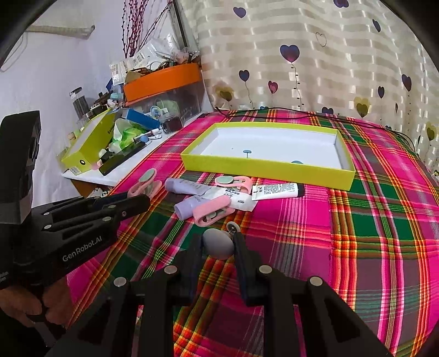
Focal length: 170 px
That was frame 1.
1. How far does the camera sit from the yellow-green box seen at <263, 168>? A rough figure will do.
235 mm
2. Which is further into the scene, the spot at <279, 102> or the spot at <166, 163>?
The spot at <279, 102>
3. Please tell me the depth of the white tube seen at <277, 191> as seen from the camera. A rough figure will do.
204 mm
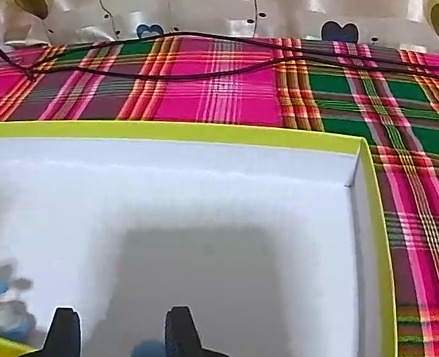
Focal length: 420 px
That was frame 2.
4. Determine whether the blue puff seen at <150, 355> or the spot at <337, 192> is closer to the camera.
The blue puff seen at <150, 355>
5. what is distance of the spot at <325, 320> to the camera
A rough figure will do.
180 mm
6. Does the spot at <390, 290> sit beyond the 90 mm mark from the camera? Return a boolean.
True
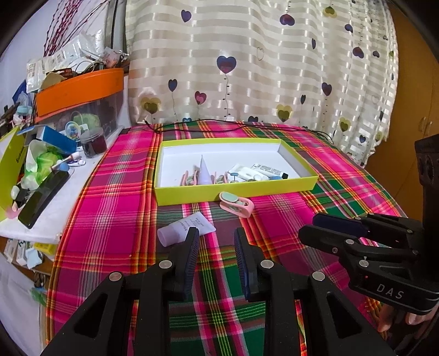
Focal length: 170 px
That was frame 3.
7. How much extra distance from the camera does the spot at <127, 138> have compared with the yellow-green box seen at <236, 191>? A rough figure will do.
177 mm
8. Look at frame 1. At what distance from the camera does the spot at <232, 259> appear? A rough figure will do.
163 mm
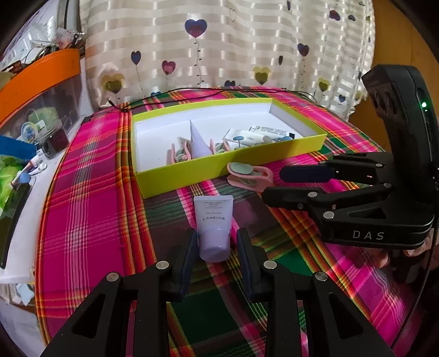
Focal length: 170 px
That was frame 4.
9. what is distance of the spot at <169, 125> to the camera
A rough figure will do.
266 mm
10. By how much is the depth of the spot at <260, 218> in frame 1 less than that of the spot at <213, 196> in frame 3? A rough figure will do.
52 mm
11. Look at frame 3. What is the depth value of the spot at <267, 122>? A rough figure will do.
618 mm
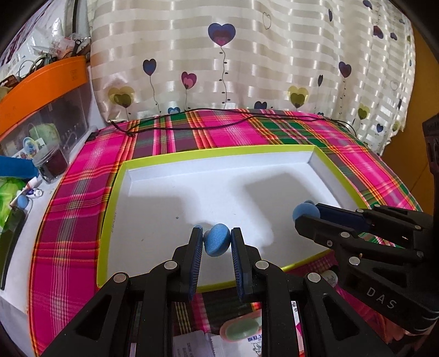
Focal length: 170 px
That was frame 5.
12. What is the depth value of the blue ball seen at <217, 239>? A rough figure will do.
114 mm
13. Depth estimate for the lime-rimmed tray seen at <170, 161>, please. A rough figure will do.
204 mm
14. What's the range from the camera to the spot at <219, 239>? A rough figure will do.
115 mm
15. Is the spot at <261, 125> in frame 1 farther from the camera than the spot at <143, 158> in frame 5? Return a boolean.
True
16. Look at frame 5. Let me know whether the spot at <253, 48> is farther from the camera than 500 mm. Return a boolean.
False
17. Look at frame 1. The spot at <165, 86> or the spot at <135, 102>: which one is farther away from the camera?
The spot at <135, 102>
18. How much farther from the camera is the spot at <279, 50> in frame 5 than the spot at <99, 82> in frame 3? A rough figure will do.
48 mm
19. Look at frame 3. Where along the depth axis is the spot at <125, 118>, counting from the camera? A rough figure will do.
524 mm
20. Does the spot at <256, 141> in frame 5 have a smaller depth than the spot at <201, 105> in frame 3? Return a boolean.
True
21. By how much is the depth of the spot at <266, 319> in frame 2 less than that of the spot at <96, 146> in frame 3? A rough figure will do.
162 mm
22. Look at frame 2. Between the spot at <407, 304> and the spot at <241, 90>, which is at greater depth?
The spot at <241, 90>
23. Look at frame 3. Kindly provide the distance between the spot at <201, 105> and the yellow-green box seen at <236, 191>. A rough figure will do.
433 mm
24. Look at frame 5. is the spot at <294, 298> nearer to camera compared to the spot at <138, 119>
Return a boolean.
True
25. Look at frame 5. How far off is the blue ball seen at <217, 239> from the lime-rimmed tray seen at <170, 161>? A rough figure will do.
128 mm
